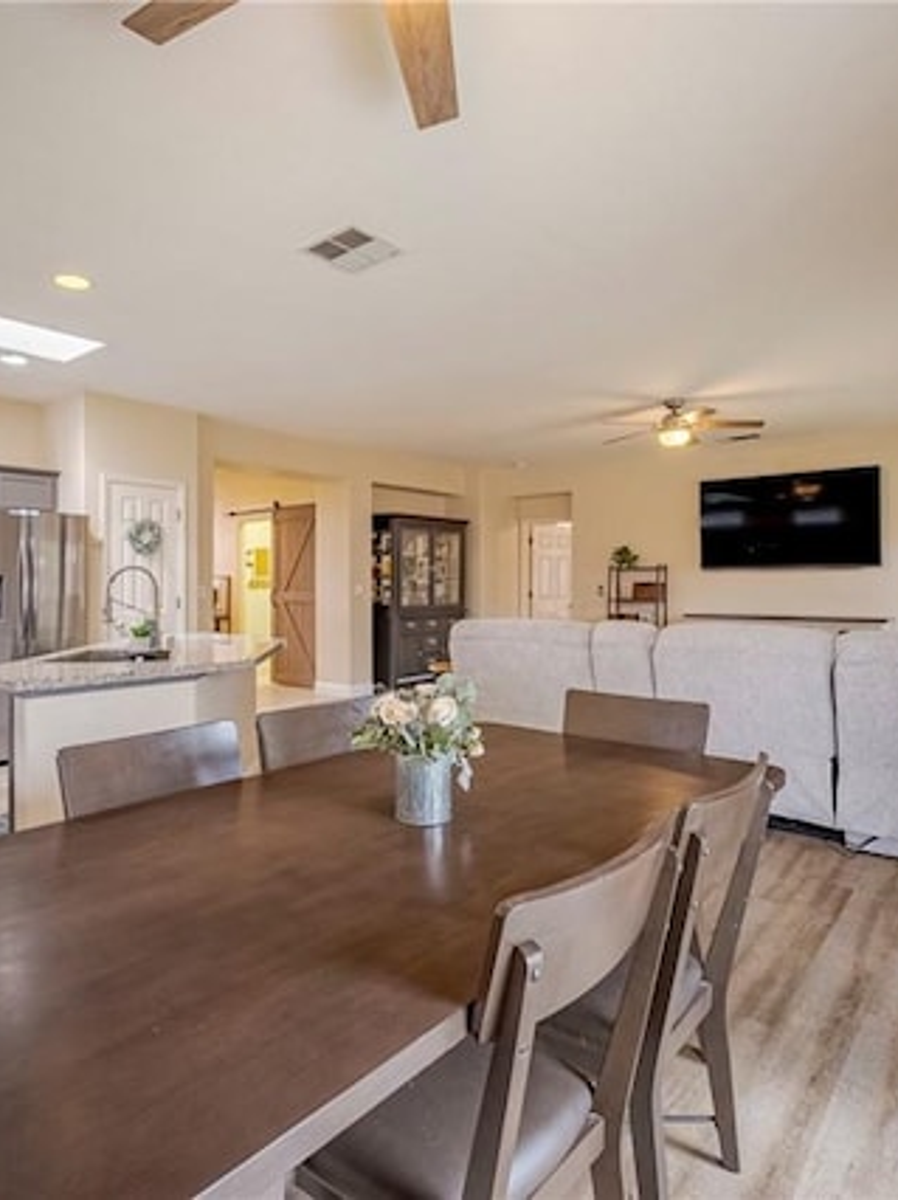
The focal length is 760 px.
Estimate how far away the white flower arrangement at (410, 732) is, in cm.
160.7
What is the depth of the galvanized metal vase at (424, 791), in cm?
158.7
